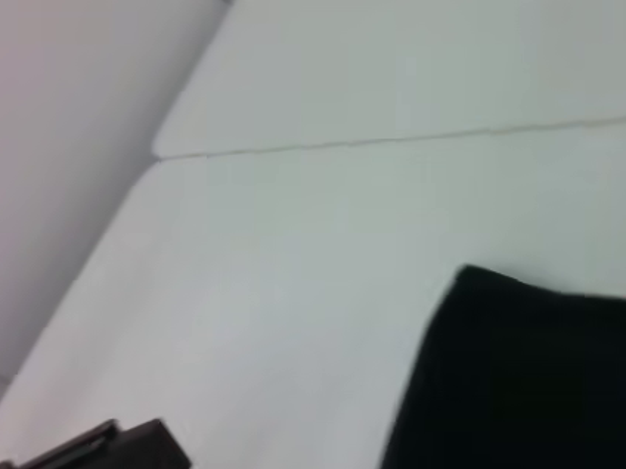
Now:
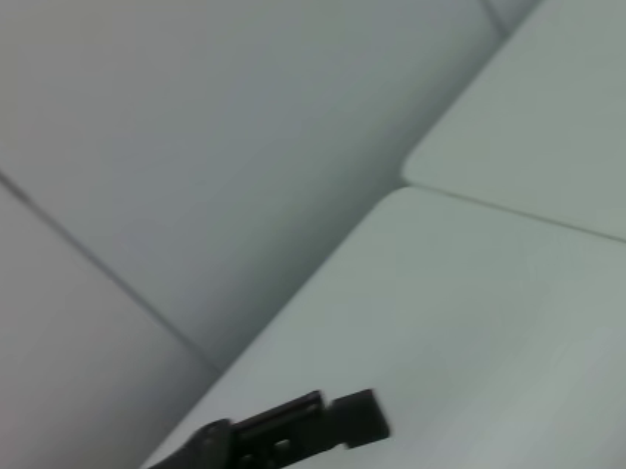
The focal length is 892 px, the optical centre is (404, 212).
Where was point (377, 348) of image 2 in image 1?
[142, 308]
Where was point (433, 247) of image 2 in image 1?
[183, 204]
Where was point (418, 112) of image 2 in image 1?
[163, 94]
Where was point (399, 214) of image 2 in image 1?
[153, 187]
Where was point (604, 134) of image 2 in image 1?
[311, 61]
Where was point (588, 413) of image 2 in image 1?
[311, 294]
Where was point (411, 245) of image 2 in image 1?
[165, 210]
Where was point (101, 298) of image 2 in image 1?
out of view
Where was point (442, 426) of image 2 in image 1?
[198, 351]
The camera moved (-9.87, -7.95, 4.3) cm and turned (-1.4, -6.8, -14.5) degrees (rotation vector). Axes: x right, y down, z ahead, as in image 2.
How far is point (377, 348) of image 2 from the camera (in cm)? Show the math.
Match in image 1: (142, 308)
Lens distortion: small
Corrected for the turn = (142, 308) rotated by (1.4, 6.8, 14.5) degrees = (241, 230)
Disparity in x = 241 - 377 = -136 px
Pixels from centre = 241 - 404 = -163 px
Depth = (focal length · move right - pixels from centre · move ahead) / disparity = (892 · (-9.87) - (-163) · 4.3) / (-136) = (-8804.04 - (-700.9)) / (-136) = -8103.14 / (-136) = 59.6 cm
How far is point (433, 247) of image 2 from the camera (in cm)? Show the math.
Match in image 1: (183, 204)
Lens distortion: small
Corrected for the turn = (183, 204) rotated by (1.4, 6.8, 14.5) degrees = (303, 142)
Disparity in x = 303 - 433 = -130 px
Pixels from centre = 303 - 404 = -101 px
Depth = (focal length · move right - pixels from centre · move ahead) / disparity = (892 · (-9.87) - (-101) · 4.3) / (-130) = (-8804.04 - (-434.3)) / (-130) = -8369.74 / (-130) = 64.4 cm
